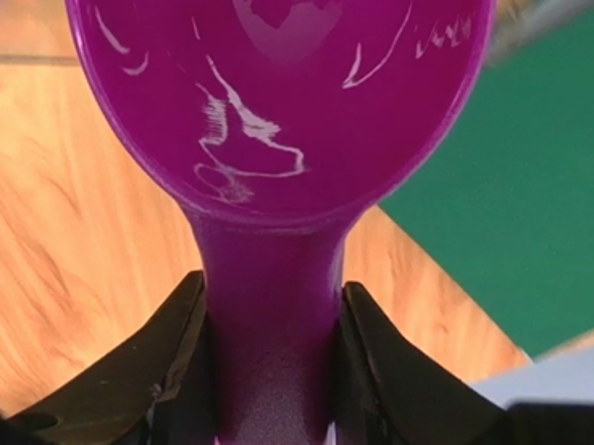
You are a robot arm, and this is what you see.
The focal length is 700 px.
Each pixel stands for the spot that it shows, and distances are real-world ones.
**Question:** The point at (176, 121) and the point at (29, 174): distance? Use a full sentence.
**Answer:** The Euclidean distance from the point at (176, 121) to the point at (29, 174) measures 26.5 cm.

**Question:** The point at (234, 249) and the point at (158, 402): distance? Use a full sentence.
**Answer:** The Euclidean distance from the point at (234, 249) to the point at (158, 402) measures 3.0 cm.

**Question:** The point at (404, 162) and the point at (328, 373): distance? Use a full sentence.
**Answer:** The Euclidean distance from the point at (404, 162) to the point at (328, 373) measures 4.1 cm.

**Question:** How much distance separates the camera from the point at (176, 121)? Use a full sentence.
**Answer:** From the lens, the point at (176, 121) is about 9.9 cm away.

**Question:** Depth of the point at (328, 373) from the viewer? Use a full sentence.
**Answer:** The point at (328, 373) appears at a camera distance of 11.8 cm.

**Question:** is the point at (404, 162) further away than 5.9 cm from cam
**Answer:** yes

